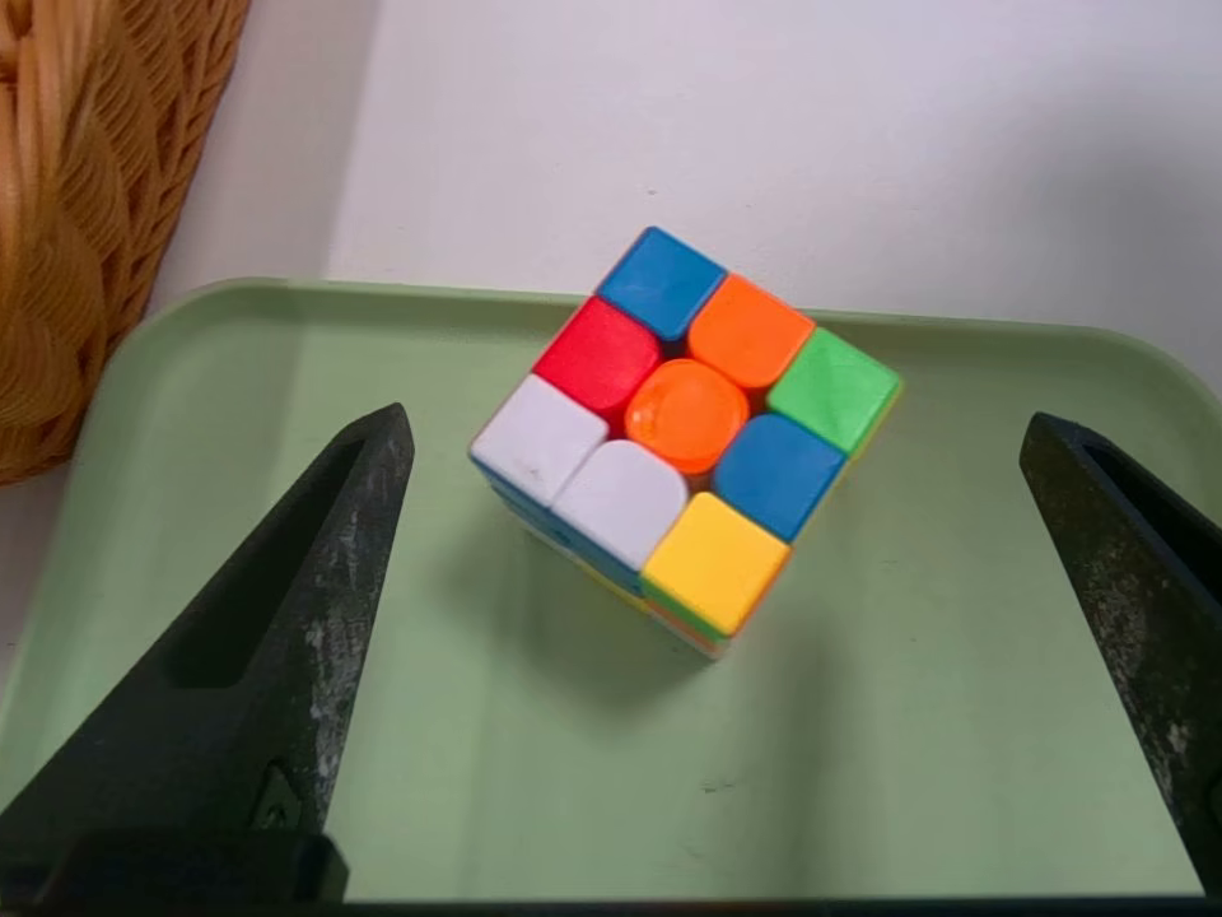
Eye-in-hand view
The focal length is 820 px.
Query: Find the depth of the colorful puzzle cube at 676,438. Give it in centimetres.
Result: 14.1 cm
